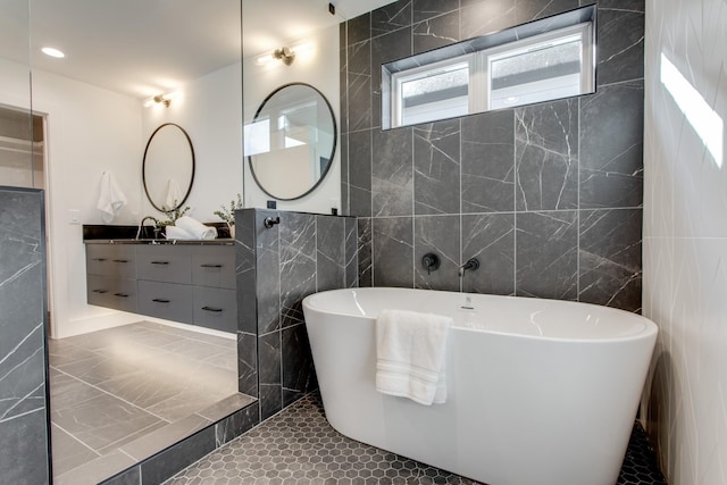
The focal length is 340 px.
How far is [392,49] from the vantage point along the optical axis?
236 cm

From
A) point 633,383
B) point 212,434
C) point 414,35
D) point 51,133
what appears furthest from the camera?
point 51,133

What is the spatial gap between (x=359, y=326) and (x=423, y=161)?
124cm

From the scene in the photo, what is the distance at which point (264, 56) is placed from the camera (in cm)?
271

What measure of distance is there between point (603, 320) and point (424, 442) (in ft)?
3.24

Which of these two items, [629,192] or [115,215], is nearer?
[629,192]

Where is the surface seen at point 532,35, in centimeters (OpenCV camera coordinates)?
(100, -122, 202)

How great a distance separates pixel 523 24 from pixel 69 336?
4285 mm

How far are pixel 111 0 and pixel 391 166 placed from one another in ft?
7.34

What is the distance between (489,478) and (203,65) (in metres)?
3.56

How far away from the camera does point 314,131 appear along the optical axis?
8.77ft

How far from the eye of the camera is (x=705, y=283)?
932mm

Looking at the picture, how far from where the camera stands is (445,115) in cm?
231

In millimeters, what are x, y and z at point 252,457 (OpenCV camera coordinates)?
(-482, 935, 1493)

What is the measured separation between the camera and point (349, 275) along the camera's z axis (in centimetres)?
242

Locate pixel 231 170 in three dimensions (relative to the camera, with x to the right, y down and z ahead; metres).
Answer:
(-1.18, -0.64, 3.06)

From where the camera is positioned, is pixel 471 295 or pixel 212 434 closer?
pixel 212 434

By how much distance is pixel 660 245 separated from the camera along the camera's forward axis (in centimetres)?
139

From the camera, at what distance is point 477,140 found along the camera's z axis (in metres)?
2.06

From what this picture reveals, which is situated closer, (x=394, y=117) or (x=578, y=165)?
(x=578, y=165)

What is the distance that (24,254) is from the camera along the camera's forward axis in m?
1.00

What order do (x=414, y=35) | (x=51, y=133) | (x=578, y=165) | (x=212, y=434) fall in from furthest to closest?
(x=51, y=133), (x=414, y=35), (x=578, y=165), (x=212, y=434)

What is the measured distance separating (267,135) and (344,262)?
1220 mm
